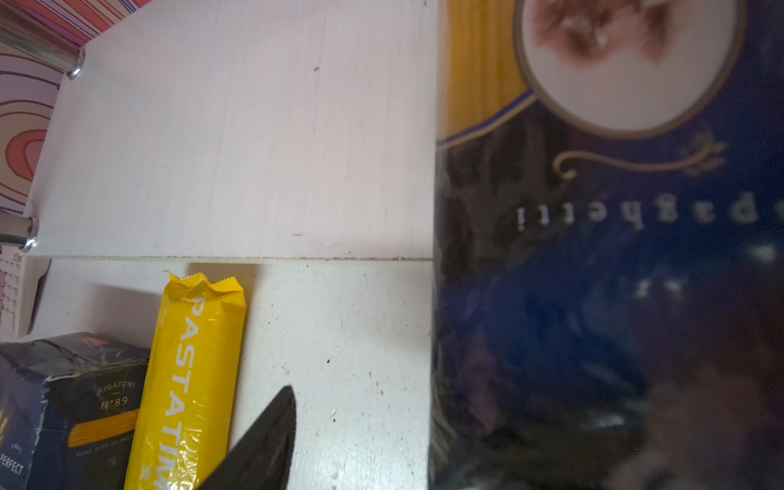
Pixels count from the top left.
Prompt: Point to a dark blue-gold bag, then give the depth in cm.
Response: <594, 254>, 5.4 centimetres

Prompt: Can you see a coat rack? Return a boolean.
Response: False

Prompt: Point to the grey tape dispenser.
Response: No grey tape dispenser in this image.

